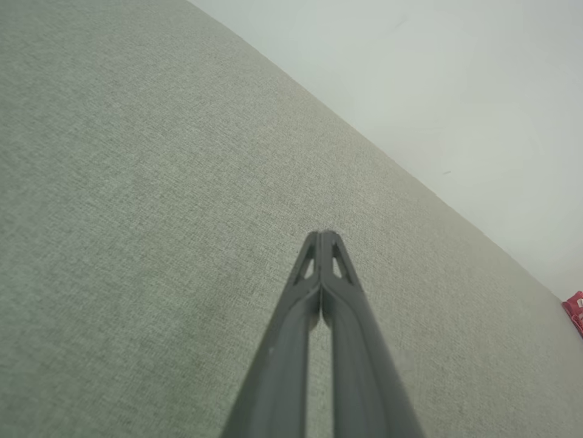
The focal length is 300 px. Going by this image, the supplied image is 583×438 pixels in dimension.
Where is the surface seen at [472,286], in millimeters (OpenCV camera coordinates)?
(206, 76, 313)

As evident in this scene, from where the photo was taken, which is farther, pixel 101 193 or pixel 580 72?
pixel 580 72

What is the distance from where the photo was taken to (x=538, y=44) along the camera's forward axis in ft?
1.523

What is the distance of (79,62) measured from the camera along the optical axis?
21.8 cm

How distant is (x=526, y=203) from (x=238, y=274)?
0.714m

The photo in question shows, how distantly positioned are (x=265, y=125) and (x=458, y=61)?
1.457ft

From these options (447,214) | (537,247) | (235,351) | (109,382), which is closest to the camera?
(109,382)

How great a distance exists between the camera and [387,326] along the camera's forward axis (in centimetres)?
21.1

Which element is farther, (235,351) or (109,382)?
(235,351)

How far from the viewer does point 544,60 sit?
1.553ft

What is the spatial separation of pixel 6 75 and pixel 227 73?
18.0 centimetres

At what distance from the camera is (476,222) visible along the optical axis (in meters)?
0.673

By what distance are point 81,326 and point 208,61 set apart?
0.891 ft

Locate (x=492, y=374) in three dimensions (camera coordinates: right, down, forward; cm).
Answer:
(18.2, 14.1, 24.2)

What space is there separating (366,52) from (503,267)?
445mm

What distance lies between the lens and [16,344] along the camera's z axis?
0.118 metres

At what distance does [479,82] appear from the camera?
20.52 inches

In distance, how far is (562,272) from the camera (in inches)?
26.79

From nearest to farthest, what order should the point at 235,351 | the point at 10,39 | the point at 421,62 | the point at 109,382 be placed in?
the point at 109,382, the point at 235,351, the point at 10,39, the point at 421,62

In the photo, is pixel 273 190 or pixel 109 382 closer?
pixel 109 382

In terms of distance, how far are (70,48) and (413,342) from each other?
0.336 meters

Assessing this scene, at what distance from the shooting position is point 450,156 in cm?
60.6

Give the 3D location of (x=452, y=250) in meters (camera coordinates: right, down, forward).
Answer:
(0.197, 0.038, 0.343)
